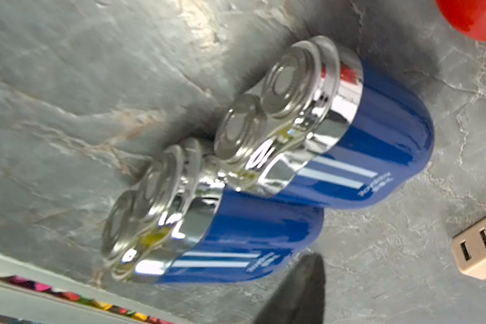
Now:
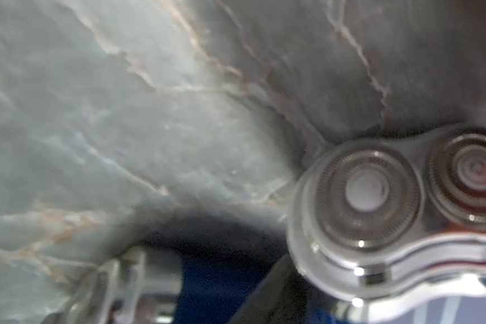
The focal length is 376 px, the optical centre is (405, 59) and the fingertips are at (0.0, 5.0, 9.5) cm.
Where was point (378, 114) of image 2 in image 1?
[357, 31]
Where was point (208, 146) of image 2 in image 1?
[242, 57]
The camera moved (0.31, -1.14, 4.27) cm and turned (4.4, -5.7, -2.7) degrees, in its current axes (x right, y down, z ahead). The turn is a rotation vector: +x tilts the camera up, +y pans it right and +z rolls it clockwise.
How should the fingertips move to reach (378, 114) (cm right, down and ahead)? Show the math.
Match in image 1: (357, 31)
Lens distortion: small, but non-square pixels can throw off triangulation
Depth by eye ≈ 8.9 cm
Right of the camera = (x - centre x) · depth / focal length = (378 - 405) · 8.9 / 376 = -0.6 cm
Down from the camera = (y - centre y) · depth / focal length = (114 - 59) · 8.9 / 376 = 1.3 cm
Offset = (right, down, depth) - fingertips = (-0.6, 1.3, 8.9) - (0.0, 5.0, 9.5) = (-0.6, -3.7, -0.6) cm
Is that point where the fingertips would close? no
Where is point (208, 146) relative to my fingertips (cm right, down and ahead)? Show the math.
Match in image 1: (242, 57)
Lens distortion: small
Without the rotation = (242, 57) rotated by (-4.4, 5.7, 2.7) degrees = (284, 79)
Disparity in x = 284 - 208 = 76 px
Pixels from centre = 284 - 405 = -121 px
Depth = (focal length · move right - pixels from centre · move ahead) / disparity = (376 · 0.31 - (-121) · 4.27) / 76 = (116.56 - (-516.67)) / 76 = 633.23 / 76 = 8.3 cm
Right of the camera = (x - centre x) · depth / focal length = (208 - 405) · 8.3 / 376 = -4.3 cm
Down from the camera = (y - centre y) · depth / focal length = (146 - 59) · 8.3 / 376 = 1.9 cm
Offset = (right, down, depth) - fingertips = (-4.3, 1.9, 8.3) - (0.0, 5.0, 9.5) = (-4.3, -3.1, -1.2) cm
Is that point where the fingertips would close? no
